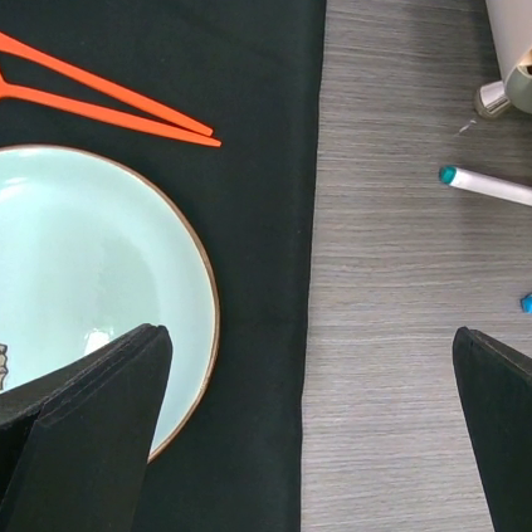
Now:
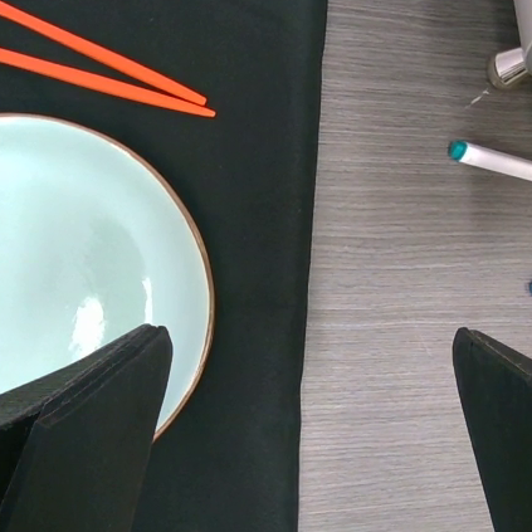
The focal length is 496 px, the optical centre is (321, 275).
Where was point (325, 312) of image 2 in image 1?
[324, 328]
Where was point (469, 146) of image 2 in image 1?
[459, 171]
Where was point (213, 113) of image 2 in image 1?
[219, 143]
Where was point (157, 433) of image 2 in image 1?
[162, 441]
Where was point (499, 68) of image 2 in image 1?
[484, 99]
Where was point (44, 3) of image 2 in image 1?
[67, 47]
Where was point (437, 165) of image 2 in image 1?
[428, 189]
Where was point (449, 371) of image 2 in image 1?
[445, 384]
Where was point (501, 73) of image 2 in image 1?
[486, 104]
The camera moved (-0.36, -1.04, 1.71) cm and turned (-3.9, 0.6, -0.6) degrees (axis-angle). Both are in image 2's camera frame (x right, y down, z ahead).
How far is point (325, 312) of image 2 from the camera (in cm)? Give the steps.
In image 1: (324, 328)
Lens distortion: small
With the camera's turn undone = (324, 328) rotated by (3.9, -0.6, 0.6) degrees = (318, 294)
Disparity in y = 294 − 312 = -18 px
Pixels from centre = 294 − 275 = 19 px
Depth = (focal length × move down − pixels from centre × move ahead) ÷ disparity = (496 × (-1.04) − 19 × 1.71) ÷ (-18) = (-515.84 − 32.49) ÷ (-18) = -548.33 ÷ (-18) = 30.5 cm
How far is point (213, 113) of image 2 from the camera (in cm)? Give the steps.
In image 1: (219, 143)
Lens distortion: small
With the camera's turn undone = (219, 143) rotated by (3.9, -0.6, 0.6) degrees = (213, 105)
Disparity in y = 105 − 113 = -8 px, too small to triangulate
Depth ≈ 29.0 cm
